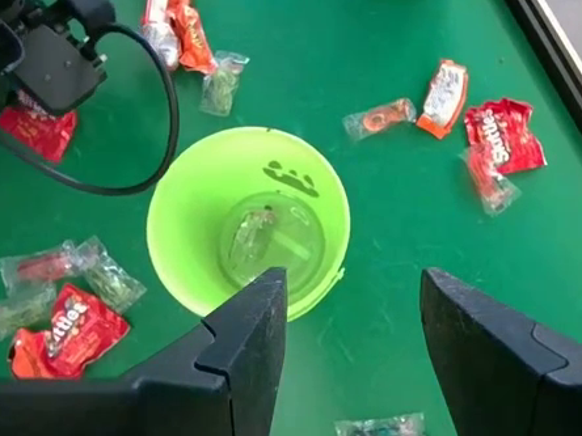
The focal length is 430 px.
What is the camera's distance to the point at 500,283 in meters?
0.393

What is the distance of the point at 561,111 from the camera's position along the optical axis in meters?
0.422

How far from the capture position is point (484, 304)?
7.9cm

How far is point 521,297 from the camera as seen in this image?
38.8 centimetres

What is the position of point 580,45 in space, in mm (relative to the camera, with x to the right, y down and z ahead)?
(937, -562, 1299)

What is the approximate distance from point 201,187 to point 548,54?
38.0cm

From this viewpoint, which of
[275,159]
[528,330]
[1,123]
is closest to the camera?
[528,330]

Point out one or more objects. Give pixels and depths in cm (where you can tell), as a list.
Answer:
- green cup [174, 211]
- pale candy [257, 236]: 40.3 cm

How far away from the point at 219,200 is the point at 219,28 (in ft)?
0.743

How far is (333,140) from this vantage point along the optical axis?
44.0 cm

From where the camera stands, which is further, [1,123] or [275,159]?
[1,123]

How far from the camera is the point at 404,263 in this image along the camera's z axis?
1.333 feet

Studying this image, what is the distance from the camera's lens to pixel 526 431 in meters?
0.060

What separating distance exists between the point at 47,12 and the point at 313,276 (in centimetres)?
32.8

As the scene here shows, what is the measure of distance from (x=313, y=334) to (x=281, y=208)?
0.123 m

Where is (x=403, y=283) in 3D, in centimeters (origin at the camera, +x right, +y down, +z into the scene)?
(10.9, 6.3, 40.3)

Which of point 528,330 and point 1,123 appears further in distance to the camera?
point 1,123

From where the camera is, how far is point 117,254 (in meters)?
0.437
